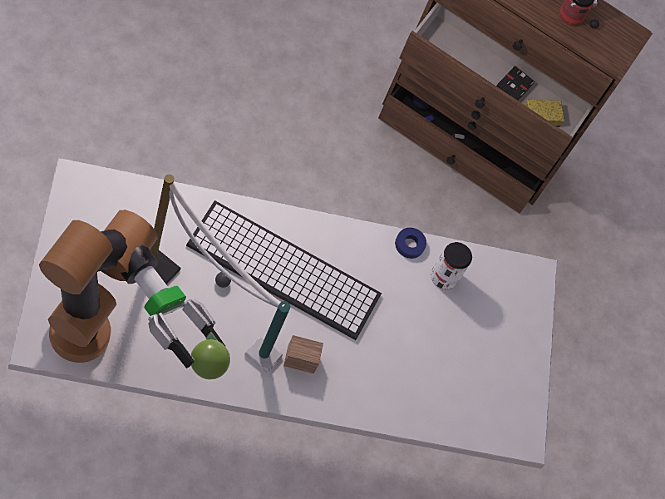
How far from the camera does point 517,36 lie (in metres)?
3.990

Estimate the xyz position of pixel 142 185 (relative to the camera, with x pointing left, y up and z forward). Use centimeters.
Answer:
(43.0, 14.4, 335.5)

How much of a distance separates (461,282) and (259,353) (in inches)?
20.45

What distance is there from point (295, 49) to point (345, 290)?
149.6 centimetres

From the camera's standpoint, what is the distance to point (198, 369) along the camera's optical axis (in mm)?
2878

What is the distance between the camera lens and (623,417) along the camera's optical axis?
431.4cm

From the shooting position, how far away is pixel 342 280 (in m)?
3.334

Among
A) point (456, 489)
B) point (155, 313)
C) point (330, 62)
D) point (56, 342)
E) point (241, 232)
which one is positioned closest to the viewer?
point (155, 313)

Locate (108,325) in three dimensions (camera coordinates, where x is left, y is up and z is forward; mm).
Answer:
(478, -162, 3159)

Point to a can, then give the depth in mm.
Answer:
(451, 265), 3289 mm

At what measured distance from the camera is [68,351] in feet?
10.225

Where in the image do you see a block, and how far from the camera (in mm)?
[303, 354], 3191 mm

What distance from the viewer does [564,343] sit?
4.379m

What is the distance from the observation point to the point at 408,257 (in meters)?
3.407

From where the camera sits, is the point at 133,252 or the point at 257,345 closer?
the point at 133,252

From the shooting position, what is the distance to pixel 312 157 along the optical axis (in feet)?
14.686

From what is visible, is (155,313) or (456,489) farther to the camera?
(456,489)

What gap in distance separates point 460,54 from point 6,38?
1.364 m

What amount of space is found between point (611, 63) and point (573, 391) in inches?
38.90
